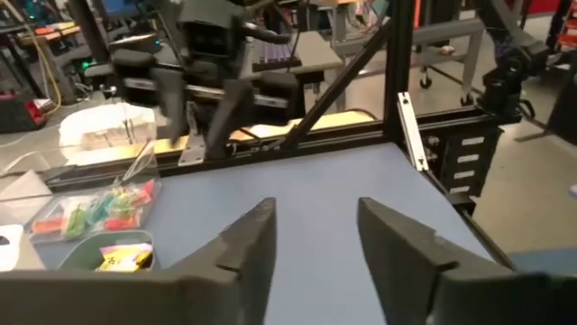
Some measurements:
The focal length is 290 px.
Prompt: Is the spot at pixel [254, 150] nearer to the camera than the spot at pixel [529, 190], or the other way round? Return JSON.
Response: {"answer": "spot at pixel [254, 150]"}

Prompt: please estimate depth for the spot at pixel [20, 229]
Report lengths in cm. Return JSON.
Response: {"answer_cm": 37.4}

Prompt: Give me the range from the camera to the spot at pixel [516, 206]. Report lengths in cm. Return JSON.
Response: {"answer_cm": 154.7}

